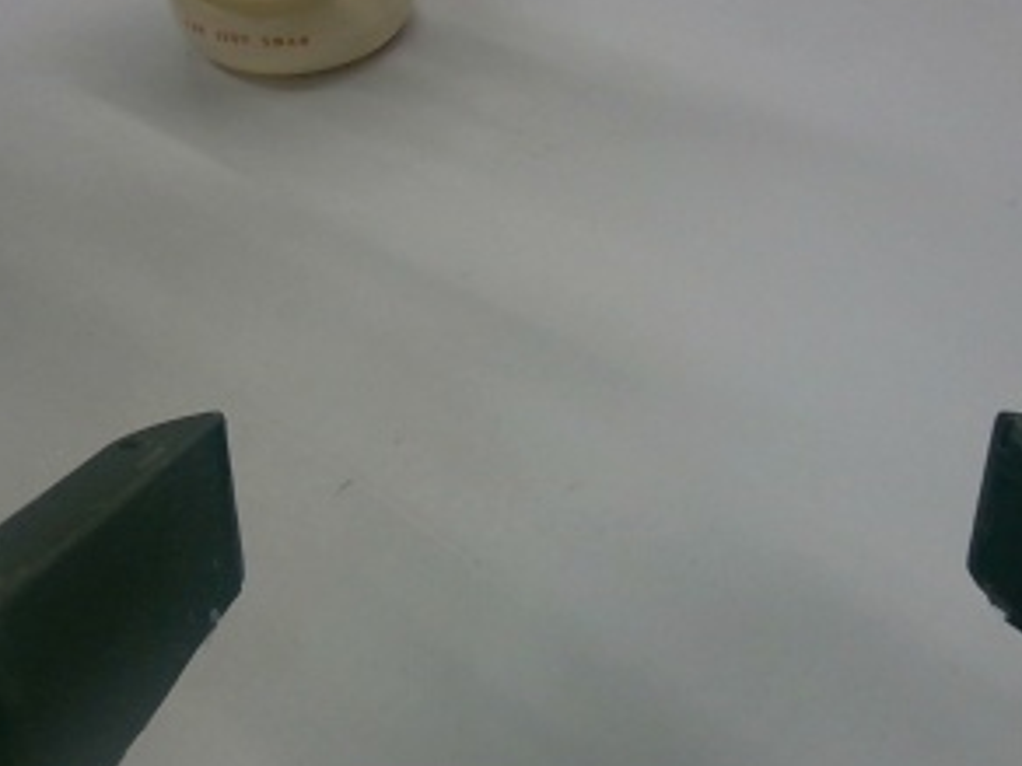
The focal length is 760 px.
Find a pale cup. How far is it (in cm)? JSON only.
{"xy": [295, 15], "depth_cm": 28.8}
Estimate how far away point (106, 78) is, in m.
0.319
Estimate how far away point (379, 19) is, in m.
0.307
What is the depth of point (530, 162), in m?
0.280
